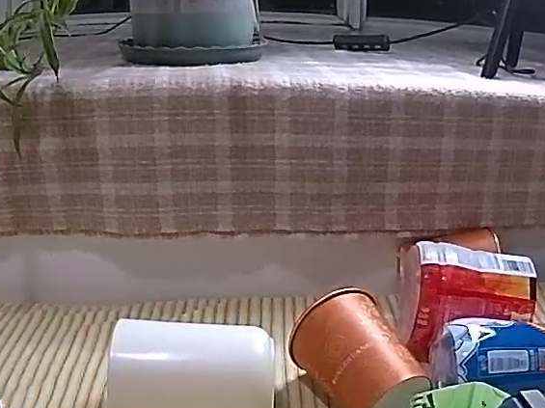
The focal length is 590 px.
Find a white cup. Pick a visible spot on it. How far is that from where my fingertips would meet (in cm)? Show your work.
Where the fingertips would meet: pixel (241, 384), depth ≈ 13.1 cm
White cup: pixel (192, 391), depth ≈ 33.2 cm
Ahead = object depth − fingertip depth = 33.2 − 13.1 = 20.1 cm
Right of the fingertips ≈ -2.9 cm
Down from the fingertips ≈ 5.8 cm
Total distance = √(ahead² + right² + down²) = √(20.1² + (-2.9)² + 5.8²) = 21.1 cm
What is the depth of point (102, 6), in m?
1.08
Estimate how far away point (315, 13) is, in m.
1.17
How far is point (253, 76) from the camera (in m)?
0.48
